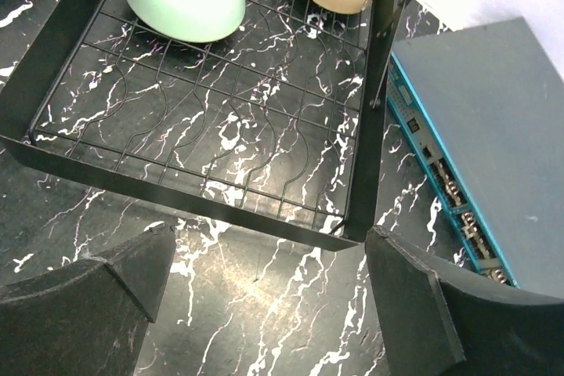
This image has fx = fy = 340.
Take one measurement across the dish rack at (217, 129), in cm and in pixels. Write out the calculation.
True size ≈ 29.8 cm
Edge pixels: (8, 81), (382, 127)
Size in pixels = √((382 - 8)² + (127 - 81)²) = 377 px
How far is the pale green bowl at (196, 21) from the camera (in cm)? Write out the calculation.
True size ≈ 9.4 cm
Edge pixels: (143, 21), (241, 21)
Size in pixels = 241 - 143 = 98 px
Depth = focal length × true size / size in pixels = 340 × 9.4 / 98 = 32.6 cm
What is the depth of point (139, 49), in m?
0.337
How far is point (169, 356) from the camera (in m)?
0.268
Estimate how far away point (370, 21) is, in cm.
43.2
